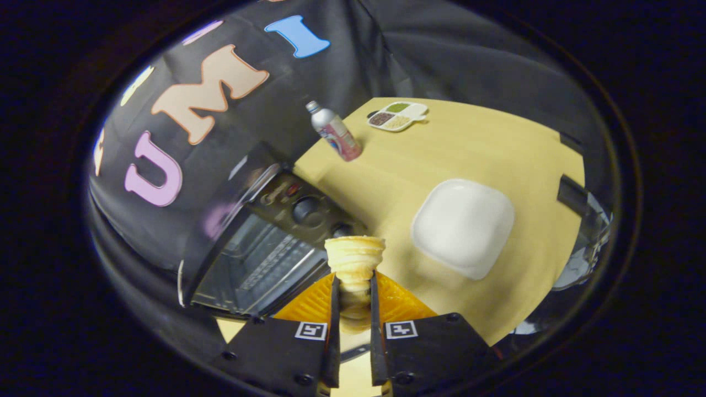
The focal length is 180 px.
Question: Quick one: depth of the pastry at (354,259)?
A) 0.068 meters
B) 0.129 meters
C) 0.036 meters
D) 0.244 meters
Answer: B)

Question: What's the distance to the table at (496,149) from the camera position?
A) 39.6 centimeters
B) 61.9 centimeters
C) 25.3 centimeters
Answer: C)

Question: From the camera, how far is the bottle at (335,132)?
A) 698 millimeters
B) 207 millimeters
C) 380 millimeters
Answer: C)

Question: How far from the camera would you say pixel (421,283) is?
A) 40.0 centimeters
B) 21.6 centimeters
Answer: B)

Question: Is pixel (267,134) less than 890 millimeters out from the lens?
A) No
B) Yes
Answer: B)

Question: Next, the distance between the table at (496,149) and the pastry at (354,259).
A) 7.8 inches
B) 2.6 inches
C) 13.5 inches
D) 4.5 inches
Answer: C)

